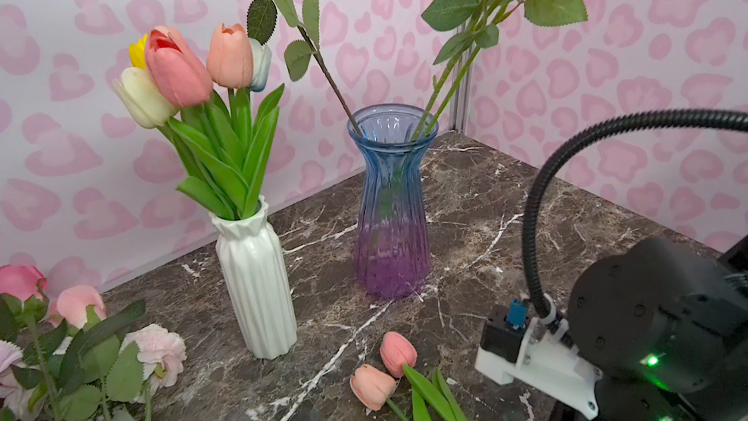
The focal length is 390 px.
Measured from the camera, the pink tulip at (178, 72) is 24.8 cm away.
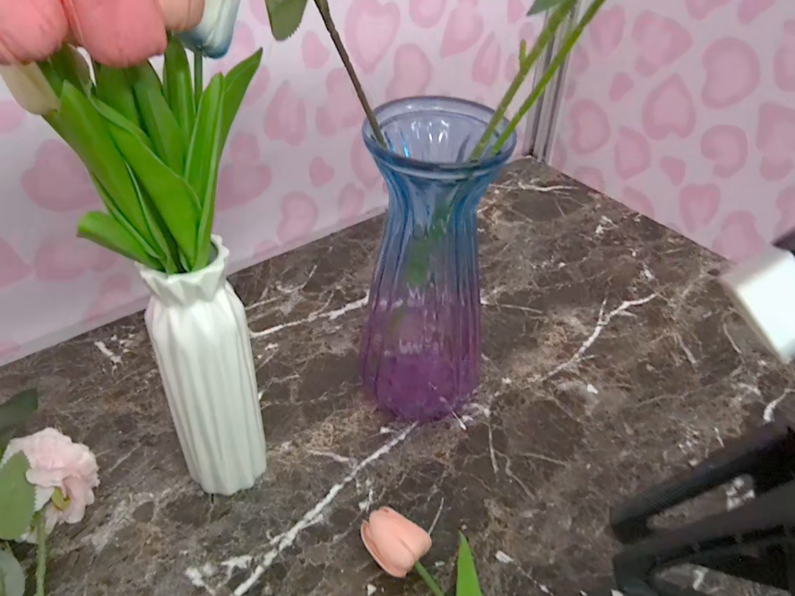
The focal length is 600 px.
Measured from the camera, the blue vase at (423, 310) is 44.4 cm away.
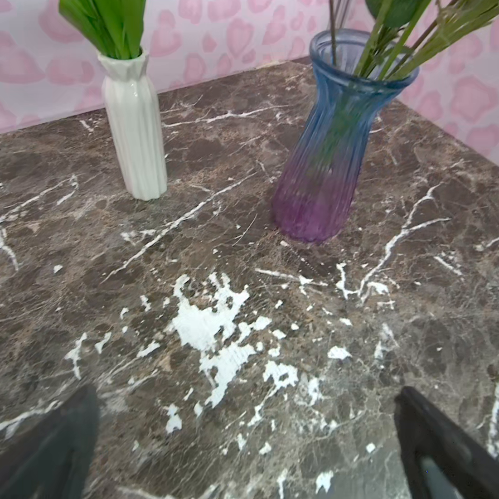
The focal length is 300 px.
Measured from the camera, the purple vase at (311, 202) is 37.1 cm away.
